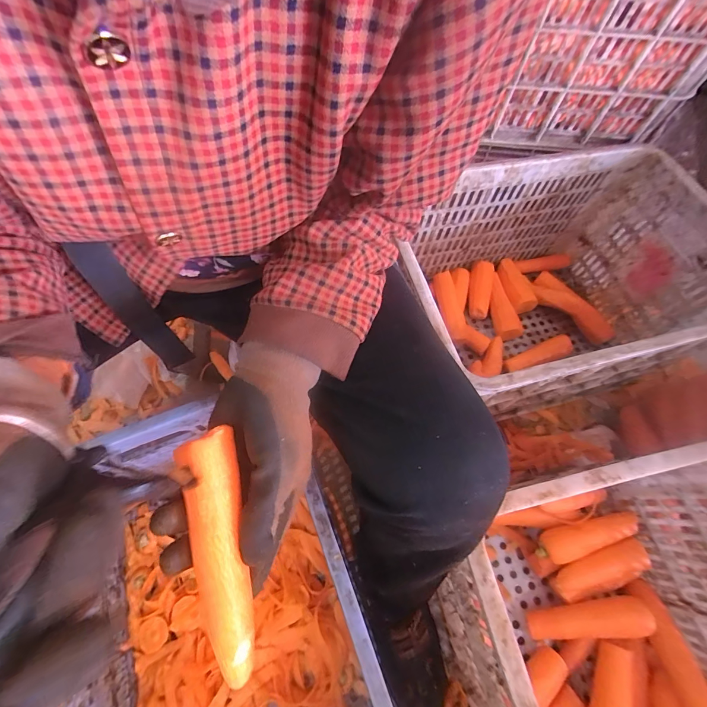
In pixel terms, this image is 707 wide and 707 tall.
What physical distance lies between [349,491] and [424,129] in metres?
0.57

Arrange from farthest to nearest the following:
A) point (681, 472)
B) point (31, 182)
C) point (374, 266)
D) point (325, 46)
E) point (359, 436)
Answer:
point (681, 472)
point (374, 266)
point (359, 436)
point (31, 182)
point (325, 46)

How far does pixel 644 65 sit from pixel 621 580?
0.76 meters

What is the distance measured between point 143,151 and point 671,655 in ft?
2.52

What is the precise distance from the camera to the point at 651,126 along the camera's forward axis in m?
0.60

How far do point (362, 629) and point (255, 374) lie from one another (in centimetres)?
26.0

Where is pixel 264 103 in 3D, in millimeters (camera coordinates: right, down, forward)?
(-48, -133, 180)

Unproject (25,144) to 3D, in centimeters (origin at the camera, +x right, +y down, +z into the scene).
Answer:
(-15.6, -10.0, 16.0)

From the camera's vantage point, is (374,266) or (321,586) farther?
(321,586)

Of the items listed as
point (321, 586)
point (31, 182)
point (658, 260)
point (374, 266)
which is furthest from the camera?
point (658, 260)

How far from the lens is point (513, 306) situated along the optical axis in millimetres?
700

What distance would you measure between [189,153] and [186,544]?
0.23 meters

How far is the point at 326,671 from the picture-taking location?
0.49m

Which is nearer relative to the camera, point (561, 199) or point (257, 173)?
point (257, 173)

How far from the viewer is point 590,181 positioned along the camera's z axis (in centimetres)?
63.2

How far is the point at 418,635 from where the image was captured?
0.49 m

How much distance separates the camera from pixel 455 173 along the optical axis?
254 millimetres

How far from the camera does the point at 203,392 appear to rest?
675mm

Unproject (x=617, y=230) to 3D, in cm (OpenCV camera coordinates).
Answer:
(51.0, -23.9, 67.3)

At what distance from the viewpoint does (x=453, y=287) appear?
0.71m

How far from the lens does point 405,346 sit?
0.863 feet

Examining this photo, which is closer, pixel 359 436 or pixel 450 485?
pixel 450 485

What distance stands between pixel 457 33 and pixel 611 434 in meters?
0.67
